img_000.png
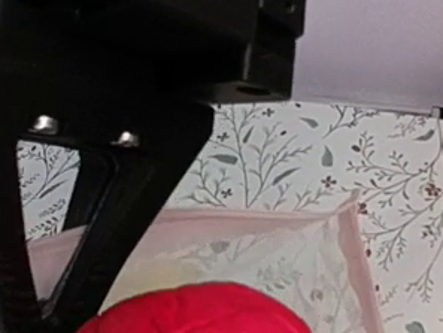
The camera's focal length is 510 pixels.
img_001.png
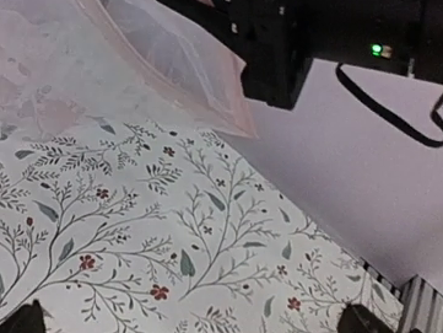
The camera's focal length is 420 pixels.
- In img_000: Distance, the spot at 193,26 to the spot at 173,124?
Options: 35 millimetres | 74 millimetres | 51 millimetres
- 35 millimetres
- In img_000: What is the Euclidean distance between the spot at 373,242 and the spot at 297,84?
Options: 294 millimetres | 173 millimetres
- 294 millimetres
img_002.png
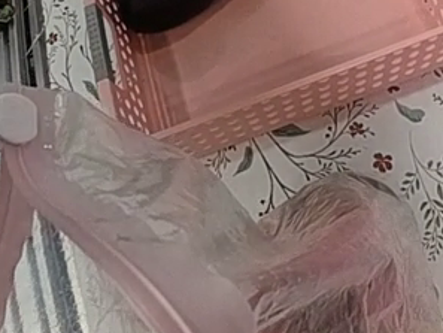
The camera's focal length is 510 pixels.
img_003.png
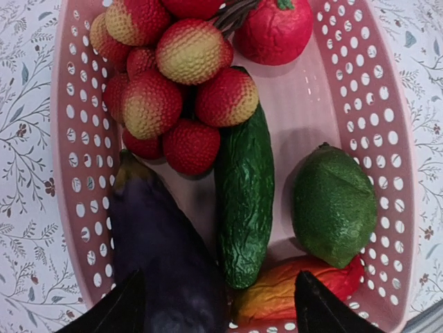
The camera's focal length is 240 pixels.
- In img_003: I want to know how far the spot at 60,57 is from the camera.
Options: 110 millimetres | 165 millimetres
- 110 millimetres
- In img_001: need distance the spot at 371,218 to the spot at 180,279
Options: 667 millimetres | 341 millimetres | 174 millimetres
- 341 millimetres
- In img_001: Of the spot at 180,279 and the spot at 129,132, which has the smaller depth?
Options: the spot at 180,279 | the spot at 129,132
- the spot at 180,279
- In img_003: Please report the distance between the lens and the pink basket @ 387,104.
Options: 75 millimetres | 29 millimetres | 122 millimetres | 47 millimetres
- 122 millimetres
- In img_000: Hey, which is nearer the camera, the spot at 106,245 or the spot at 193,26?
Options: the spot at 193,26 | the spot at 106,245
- the spot at 193,26
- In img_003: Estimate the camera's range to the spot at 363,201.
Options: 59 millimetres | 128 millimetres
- 128 millimetres
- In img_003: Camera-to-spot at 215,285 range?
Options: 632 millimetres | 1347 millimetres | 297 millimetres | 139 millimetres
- 139 millimetres
